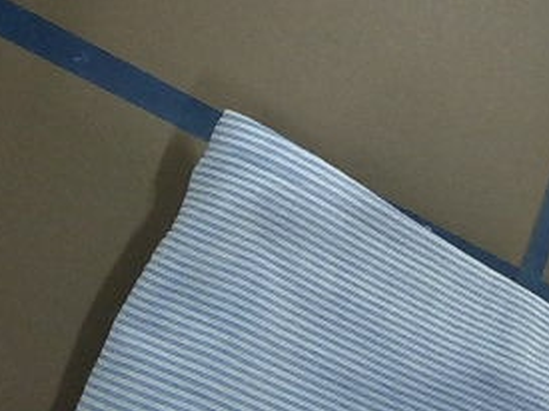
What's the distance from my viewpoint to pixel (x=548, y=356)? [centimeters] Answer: 31.4 centimeters
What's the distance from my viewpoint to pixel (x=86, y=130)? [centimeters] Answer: 26.1 centimeters
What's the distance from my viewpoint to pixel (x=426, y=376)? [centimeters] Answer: 29.8 centimeters
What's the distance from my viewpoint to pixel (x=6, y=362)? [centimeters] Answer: 25.5 centimeters
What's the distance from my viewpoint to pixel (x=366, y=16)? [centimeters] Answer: 29.2 centimeters
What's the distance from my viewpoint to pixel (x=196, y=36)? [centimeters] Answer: 27.2 centimeters
